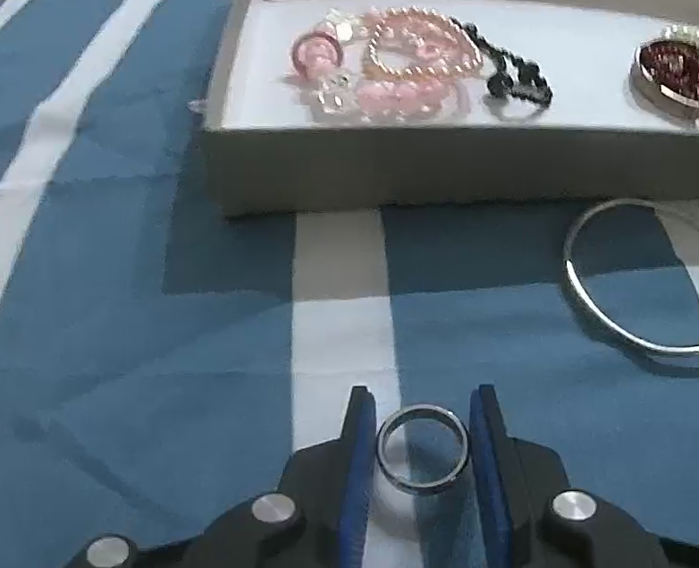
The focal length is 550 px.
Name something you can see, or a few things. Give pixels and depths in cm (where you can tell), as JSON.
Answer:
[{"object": "silver bangle", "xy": [659, 276]}, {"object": "silver ring", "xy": [424, 447]}, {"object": "grey tray", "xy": [551, 173], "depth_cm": 17.0}]

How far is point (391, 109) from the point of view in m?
0.206

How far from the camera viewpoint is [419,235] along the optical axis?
17.2 centimetres

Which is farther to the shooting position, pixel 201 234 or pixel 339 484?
pixel 201 234

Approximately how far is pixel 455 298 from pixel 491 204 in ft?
0.140

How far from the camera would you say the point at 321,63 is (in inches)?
8.62

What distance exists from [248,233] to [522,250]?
3.44 inches

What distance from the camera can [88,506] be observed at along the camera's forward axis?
11.9cm

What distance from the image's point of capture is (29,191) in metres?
0.190

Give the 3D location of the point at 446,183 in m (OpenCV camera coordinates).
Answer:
(0.031, -0.032, 0.171)

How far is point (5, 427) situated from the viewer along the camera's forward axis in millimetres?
131

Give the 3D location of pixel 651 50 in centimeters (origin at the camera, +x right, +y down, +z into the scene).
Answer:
(15.1, -12.1, 23.2)

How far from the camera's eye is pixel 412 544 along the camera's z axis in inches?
4.52

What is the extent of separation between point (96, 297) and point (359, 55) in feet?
0.518

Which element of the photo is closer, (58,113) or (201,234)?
(201,234)

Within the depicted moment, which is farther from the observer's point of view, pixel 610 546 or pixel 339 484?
pixel 339 484

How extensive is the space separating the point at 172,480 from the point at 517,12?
0.294 metres

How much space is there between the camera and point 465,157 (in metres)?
0.162
